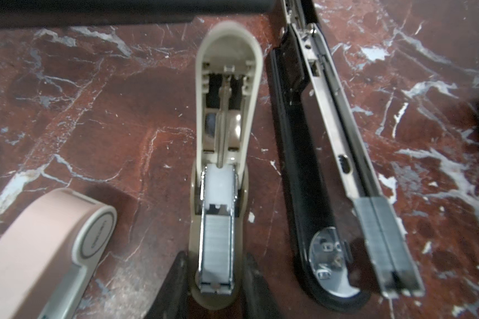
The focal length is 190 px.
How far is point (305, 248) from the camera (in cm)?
9.5
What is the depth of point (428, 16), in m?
0.165
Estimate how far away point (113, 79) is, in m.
0.138
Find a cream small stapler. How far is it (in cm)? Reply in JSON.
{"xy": [30, 279], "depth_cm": 6.7}
